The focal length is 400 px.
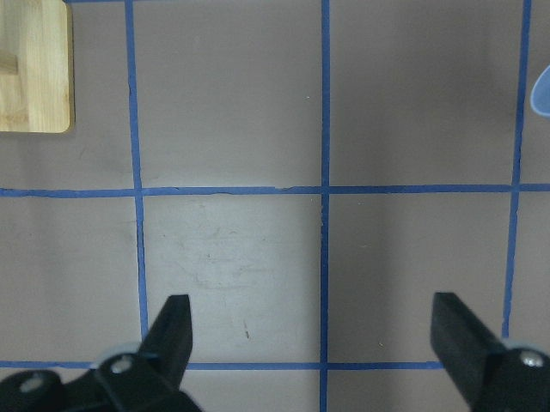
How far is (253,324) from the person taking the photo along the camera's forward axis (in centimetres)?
52.0

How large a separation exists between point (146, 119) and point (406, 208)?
0.350m

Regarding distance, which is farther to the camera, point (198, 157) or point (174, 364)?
point (198, 157)

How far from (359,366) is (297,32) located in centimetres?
43.6

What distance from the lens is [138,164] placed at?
0.510 meters

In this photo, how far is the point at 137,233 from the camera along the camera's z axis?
0.516 meters

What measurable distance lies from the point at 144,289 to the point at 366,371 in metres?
0.308

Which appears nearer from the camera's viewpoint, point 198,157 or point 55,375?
point 55,375

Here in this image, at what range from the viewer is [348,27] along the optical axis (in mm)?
495

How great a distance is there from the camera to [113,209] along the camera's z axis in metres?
0.514

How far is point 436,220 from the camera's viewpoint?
0.508 m

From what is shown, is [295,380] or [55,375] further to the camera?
[295,380]

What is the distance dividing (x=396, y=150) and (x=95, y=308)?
44.0 cm

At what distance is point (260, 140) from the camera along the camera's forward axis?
0.505m

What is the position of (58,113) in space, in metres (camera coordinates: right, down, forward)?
(-0.277, -0.119, 0.503)

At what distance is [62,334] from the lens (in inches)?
20.69

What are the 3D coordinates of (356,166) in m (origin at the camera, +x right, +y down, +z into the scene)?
(0.100, -0.052, 0.505)

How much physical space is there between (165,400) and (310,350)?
0.463 metres

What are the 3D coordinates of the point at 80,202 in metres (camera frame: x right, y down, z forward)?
(-0.254, -0.006, 0.514)

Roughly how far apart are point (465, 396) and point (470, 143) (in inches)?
17.76

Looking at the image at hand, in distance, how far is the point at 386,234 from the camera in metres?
0.510
